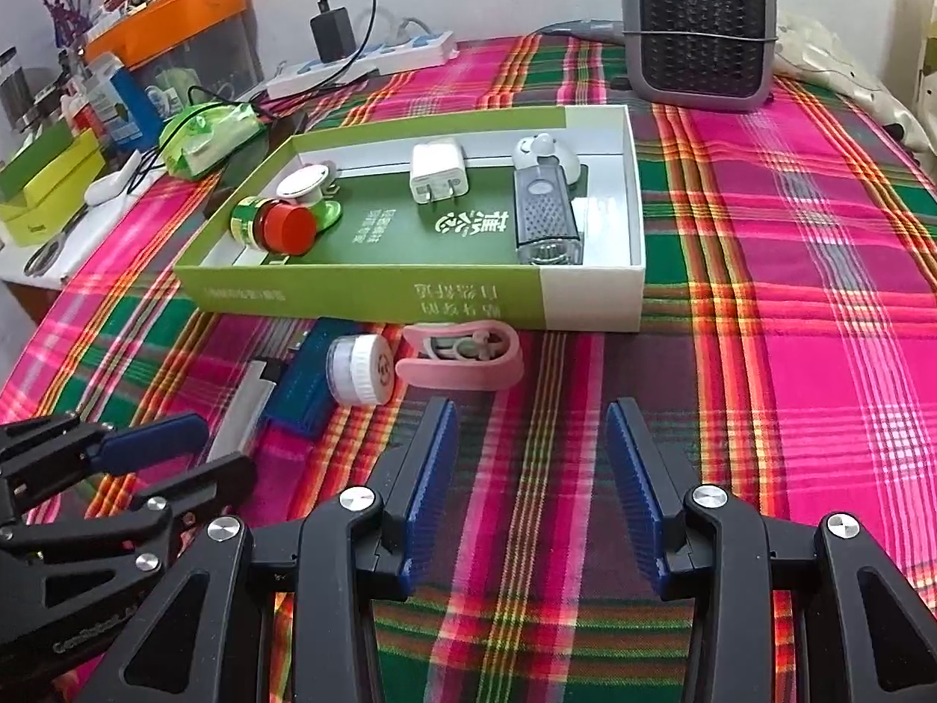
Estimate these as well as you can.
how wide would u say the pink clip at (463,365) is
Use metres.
0.025 m
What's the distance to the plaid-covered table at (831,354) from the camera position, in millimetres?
160 mm
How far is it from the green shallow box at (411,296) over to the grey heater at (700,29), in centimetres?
27.3 cm
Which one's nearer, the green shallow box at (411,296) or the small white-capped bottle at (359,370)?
the small white-capped bottle
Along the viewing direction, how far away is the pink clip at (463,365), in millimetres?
159 mm
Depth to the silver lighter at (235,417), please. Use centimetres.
15.9 cm
